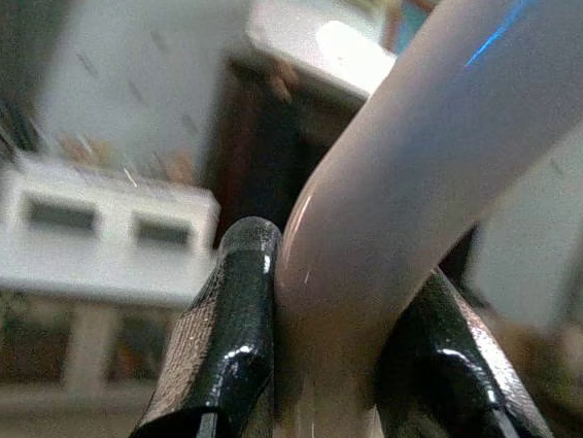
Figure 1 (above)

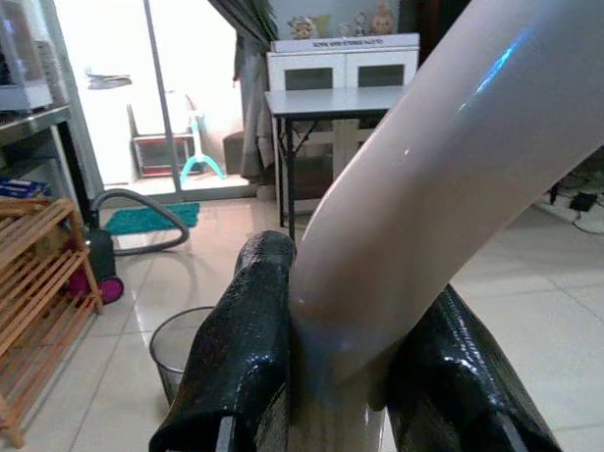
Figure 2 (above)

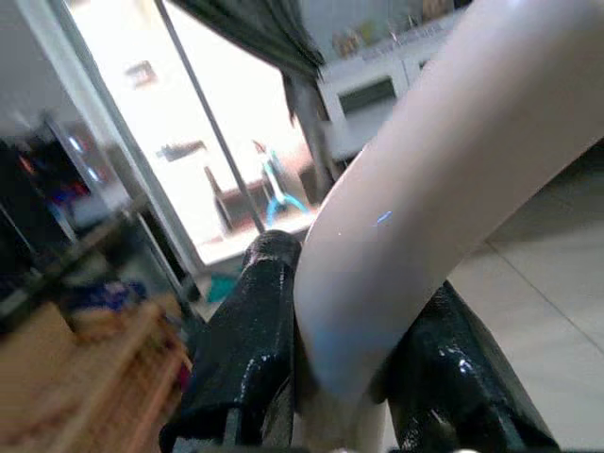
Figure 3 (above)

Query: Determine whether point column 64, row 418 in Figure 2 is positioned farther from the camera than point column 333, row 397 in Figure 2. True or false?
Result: true
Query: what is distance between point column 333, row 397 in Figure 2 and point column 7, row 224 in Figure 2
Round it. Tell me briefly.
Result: About 129 centimeters, straight-line.
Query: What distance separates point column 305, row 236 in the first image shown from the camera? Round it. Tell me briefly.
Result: It's 6 centimeters away.
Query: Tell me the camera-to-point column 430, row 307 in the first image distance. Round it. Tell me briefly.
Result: Around 6 centimeters.
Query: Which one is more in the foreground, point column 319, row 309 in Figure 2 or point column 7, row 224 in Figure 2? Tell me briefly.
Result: Closer: point column 319, row 309 in Figure 2
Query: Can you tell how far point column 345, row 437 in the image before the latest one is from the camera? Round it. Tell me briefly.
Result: Looks like 7 centimeters.
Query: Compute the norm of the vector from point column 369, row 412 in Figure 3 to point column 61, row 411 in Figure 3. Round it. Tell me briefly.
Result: Roughly 108 centimeters.
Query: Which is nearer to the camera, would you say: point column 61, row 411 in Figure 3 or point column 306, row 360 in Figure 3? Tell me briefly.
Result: Point column 306, row 360 in Figure 3 is in front.
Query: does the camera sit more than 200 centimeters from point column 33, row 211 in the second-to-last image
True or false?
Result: false
